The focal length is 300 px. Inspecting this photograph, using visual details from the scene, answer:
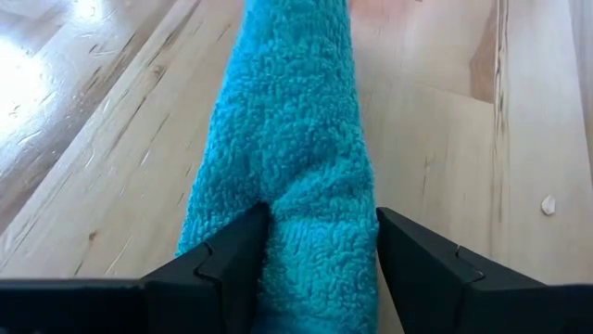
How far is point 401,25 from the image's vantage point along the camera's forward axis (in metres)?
0.163

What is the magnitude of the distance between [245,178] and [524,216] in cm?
11.4

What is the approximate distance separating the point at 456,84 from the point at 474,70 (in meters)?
0.015

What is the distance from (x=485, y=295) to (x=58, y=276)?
130 millimetres

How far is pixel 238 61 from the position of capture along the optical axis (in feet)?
0.360

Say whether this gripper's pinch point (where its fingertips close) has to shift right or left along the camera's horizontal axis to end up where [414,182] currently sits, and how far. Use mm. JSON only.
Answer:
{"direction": "right", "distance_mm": 39}

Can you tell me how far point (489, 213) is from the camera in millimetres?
121

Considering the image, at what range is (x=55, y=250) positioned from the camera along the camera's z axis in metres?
0.109

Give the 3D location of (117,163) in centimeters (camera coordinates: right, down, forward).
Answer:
(-7.5, -0.3, 12.3)

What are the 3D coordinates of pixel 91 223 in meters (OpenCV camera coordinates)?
(-0.079, 0.020, 0.113)

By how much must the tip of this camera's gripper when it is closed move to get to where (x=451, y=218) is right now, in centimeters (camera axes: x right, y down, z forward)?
(5.1, 0.0, 1.0)

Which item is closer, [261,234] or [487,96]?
[261,234]

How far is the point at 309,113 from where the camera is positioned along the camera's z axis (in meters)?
0.102

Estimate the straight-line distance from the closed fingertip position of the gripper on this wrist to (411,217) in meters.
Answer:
0.037

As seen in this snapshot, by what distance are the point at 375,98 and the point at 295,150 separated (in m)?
0.063

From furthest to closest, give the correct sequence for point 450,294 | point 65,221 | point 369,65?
point 369,65, point 65,221, point 450,294

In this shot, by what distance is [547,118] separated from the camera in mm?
141

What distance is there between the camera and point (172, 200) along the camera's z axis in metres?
0.119

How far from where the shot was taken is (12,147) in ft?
0.403

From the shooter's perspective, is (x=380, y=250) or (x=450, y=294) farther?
(x=380, y=250)

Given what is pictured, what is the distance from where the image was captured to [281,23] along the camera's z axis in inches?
4.30

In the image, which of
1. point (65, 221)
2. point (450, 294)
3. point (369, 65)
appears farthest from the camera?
point (369, 65)

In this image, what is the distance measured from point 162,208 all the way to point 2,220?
5.8 cm

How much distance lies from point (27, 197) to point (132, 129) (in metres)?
0.046

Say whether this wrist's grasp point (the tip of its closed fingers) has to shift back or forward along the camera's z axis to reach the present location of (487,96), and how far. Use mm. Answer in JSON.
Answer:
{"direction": "forward", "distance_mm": 36}

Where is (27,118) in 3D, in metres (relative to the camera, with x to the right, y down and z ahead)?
(-0.118, -0.022, 0.128)

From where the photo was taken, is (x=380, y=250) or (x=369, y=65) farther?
(x=369, y=65)
